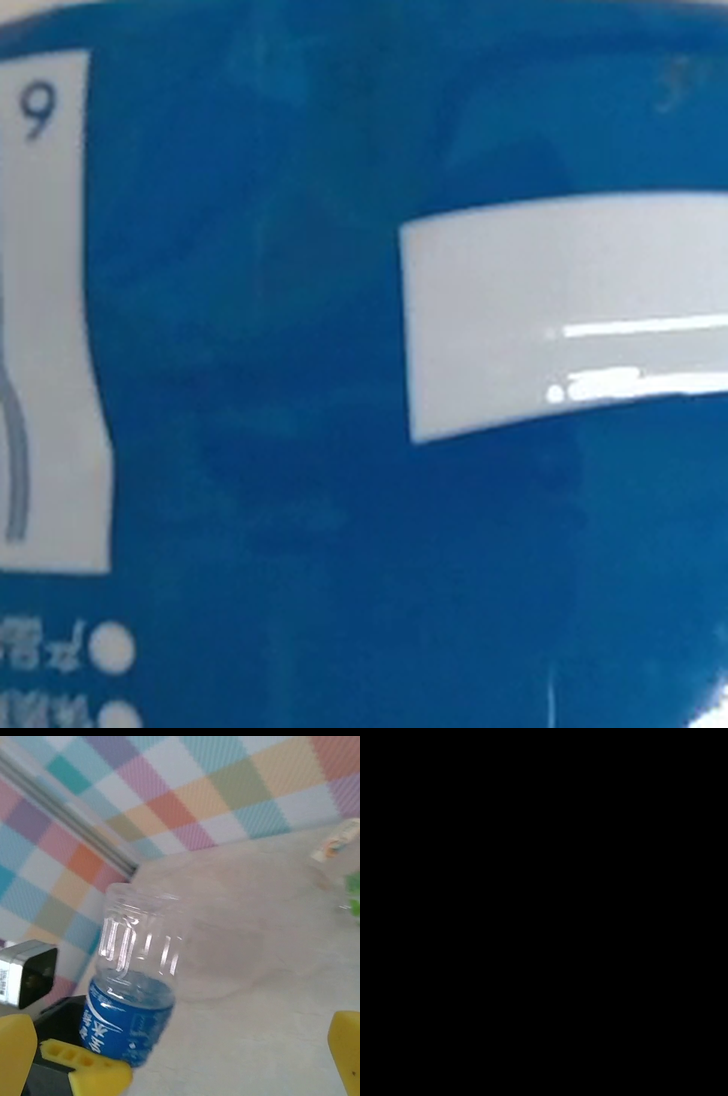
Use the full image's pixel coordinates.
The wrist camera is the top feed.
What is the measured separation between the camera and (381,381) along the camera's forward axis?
0.174 ft

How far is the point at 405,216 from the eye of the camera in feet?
0.17

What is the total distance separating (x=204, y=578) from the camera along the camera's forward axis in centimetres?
5.3

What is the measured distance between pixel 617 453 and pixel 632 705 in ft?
0.04

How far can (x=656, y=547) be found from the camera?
0.05 metres

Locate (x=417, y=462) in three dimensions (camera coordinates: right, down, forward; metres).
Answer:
(0.002, 0.004, 0.053)

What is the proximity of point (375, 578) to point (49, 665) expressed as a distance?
1.5cm

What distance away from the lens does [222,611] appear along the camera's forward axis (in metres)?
0.05

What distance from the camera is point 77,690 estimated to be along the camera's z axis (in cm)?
5.4

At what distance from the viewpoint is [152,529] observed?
0.177ft

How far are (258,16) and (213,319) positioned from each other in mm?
14

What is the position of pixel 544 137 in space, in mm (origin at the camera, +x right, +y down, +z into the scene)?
(8, -10, 53)

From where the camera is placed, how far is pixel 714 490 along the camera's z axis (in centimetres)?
5.4

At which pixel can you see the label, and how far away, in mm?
(417, 532), 52 mm
